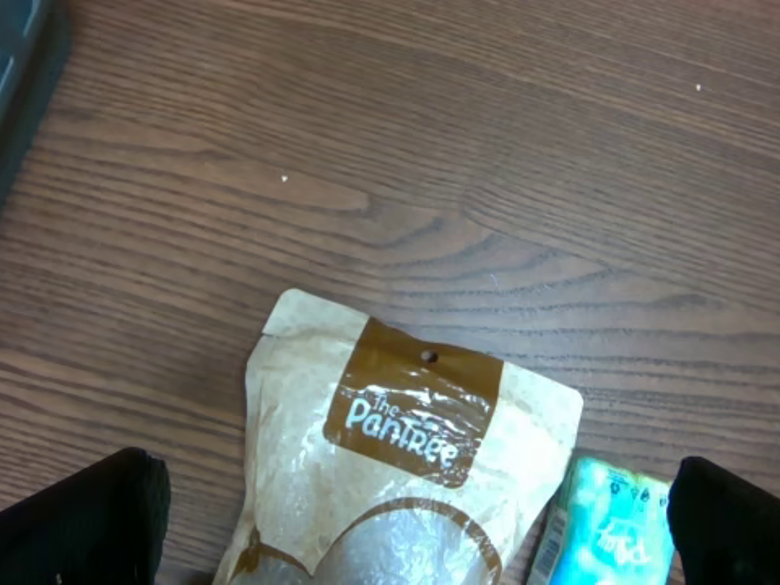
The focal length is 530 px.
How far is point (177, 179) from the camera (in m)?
0.264
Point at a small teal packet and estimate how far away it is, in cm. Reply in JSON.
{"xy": [605, 546], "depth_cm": 22.9}
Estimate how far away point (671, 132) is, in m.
0.296
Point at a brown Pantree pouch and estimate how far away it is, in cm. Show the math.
Location: (410, 436)
Edge pixels: (246, 435), (560, 483)
Span in pixels = √((560 - 246)² + (483 - 435)²) = 318 px
Actual span ≈ 14.2 cm
Distance from the camera = focal length × actual span / span in pixels = 530 × 14.2 / 318 = 23.7 cm
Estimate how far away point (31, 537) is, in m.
0.065
